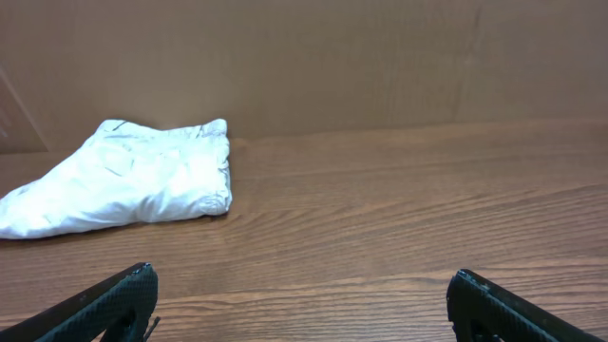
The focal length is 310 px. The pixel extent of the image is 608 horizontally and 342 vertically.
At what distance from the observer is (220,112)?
1.911 feet

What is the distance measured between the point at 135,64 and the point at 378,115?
0.450m

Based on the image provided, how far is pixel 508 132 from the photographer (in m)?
0.590

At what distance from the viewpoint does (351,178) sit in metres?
0.470

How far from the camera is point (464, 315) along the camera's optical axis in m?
0.087

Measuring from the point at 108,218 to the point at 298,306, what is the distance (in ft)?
0.860

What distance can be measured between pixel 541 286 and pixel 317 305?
8.35 inches

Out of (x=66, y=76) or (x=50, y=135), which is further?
(x=50, y=135)

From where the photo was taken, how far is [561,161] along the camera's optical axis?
1.598 ft

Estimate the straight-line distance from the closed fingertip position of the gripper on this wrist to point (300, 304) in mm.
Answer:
208

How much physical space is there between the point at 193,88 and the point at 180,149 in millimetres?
126

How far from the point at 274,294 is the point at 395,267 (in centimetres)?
12.6

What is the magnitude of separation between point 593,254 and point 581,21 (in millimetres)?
468

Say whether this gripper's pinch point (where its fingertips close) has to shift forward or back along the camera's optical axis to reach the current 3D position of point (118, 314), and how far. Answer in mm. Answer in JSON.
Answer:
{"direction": "back", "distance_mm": 18}

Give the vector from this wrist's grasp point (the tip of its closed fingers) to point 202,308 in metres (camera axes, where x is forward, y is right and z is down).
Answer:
(0.188, -0.094, 0.092)

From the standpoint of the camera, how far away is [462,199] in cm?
41.1

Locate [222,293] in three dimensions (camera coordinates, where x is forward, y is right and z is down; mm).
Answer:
(298, -80, 117)

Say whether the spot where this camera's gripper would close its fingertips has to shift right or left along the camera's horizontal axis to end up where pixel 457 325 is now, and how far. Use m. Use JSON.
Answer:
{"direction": "right", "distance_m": 0.046}

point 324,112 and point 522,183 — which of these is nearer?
point 522,183

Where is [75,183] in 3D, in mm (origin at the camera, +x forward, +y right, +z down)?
(408, -307, 16)

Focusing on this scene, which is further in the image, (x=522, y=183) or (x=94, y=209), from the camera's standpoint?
(x=522, y=183)

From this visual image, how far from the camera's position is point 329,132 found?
0.621 m

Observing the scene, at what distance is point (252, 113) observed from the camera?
0.588 m

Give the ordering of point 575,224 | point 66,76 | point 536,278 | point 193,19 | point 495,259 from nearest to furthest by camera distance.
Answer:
point 536,278
point 495,259
point 575,224
point 193,19
point 66,76

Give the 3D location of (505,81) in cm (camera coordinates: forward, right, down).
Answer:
(59.5, 39.0, -17.7)

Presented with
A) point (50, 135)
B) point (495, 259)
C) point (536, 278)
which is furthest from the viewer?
point (50, 135)

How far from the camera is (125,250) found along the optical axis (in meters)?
0.355
